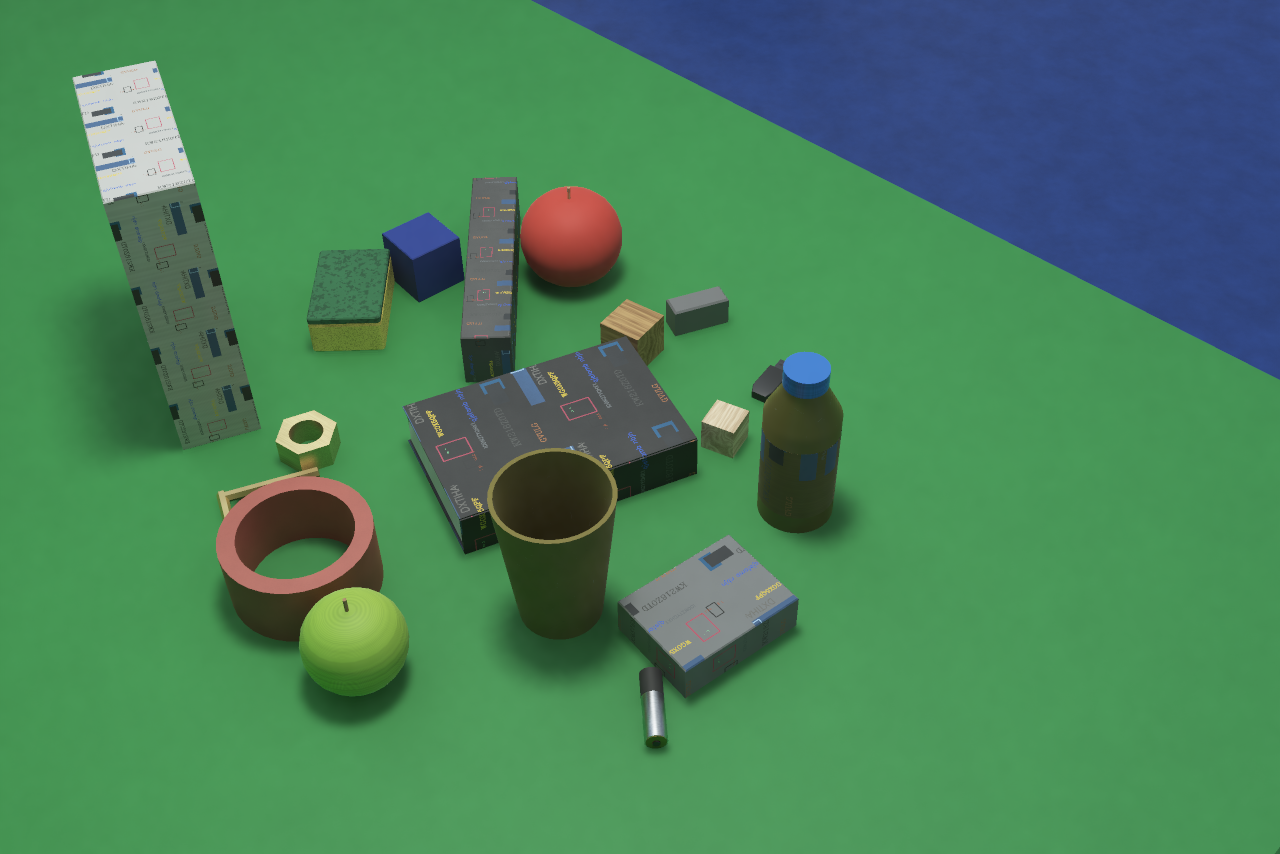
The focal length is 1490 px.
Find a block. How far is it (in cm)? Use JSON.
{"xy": [697, 311], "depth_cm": 113.9}
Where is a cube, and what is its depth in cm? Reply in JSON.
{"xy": [636, 329], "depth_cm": 110.4}
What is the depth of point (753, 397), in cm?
109.6
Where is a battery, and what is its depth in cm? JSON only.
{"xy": [653, 708], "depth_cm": 88.8}
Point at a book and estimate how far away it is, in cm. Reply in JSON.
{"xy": [544, 413], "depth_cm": 104.0}
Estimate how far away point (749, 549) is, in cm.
99.5
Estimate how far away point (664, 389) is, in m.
1.107
